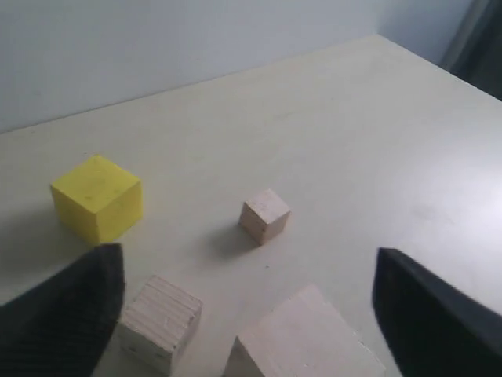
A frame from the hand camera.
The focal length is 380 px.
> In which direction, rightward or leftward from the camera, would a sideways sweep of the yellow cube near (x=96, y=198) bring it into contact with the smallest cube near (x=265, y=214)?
Rightward
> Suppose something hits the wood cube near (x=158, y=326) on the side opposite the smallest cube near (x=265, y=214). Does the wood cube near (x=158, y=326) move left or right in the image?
Right
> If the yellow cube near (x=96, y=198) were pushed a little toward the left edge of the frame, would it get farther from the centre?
Yes
